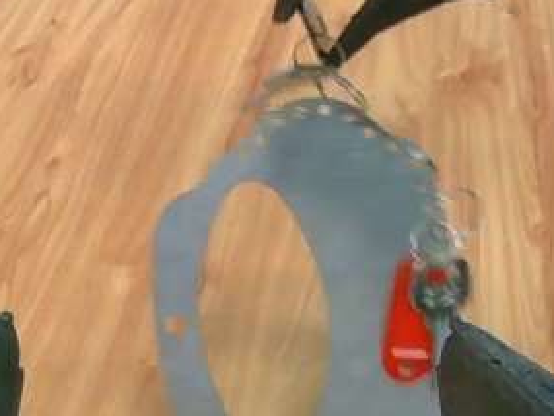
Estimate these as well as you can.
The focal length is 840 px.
Need depth of the red-tagged key at <403, 319> from the camera. Measure in mm. Roughly is fine. Tell me briefly. Somewhere near 314 millimetres.
Tell me the distance from the viewpoint to point <146, 152>. Measure in mm. Roughly is fine. Tell me briefly. Looks like 531 millimetres.
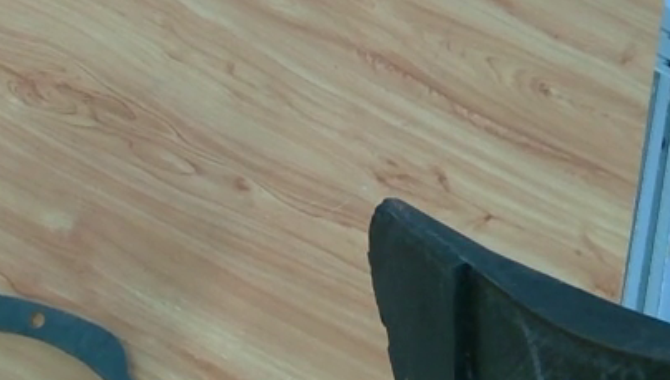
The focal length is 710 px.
Need depth of point <55, 102> from the camera. Measure in mm. Roughly is fine. Tell me briefly. Somewhere near 420 millimetres.
Tell me the distance from the viewpoint to point <20, 266>. Measure in mm. Roughly is fine. Tell me briefly. Looks like 382 millimetres.
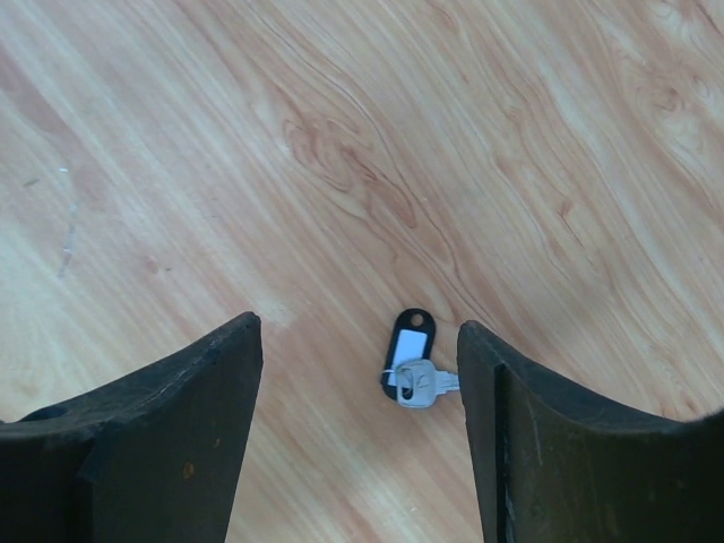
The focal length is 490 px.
Need depth of the black-tagged key at <408, 364> from the camera. Measure in mm. Roughly is fine. Tell me briefly. Somewhere near 245 millimetres.
Tell me the distance from the viewpoint to point <501, 225>. Measure in mm. Roughly is fine. Tell me briefly. Looks like 244 millimetres.
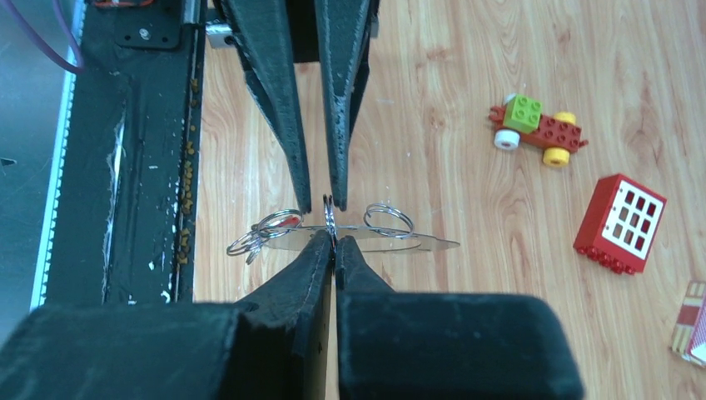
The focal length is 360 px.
Need depth of point <265, 212> from the camera. Measure in mm. Roughly is fine. Tell me briefly. Somewhere near 389 millimetres.
Tell me the distance from the viewpoint to point <285, 151>. Measure in mm. Roughly is fine. Tell me briefly. Looks like 126 millimetres.
